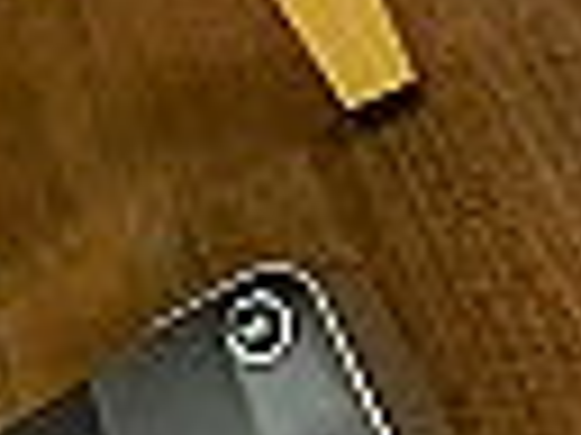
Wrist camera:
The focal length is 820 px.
Depth estimate for the spot at (213, 49), please. Report lengths in cm. Roughly is fine.
=> 106 centimeters
Distance of the spot at (549, 176) relative to the spot at (213, 49)? Report lengths in cm. Roughly is fine.
=> 45 centimeters
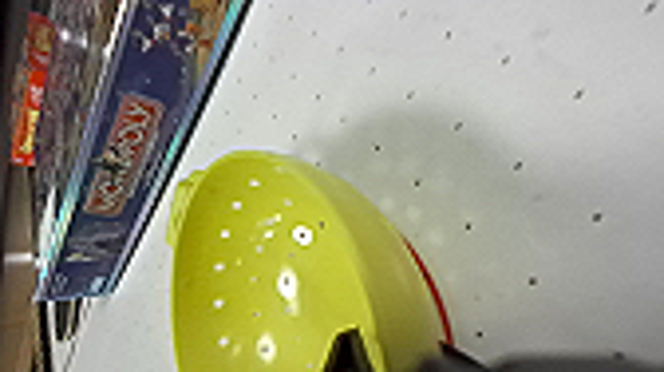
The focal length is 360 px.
Depth estimate for the spot at (432, 227), please. Report lengths in cm. Roughly is fine.
=> 13 centimeters
Distance of the spot at (357, 136) relative to the spot at (270, 124)? Report lengths in cm. Roughly is fine.
=> 7 centimeters
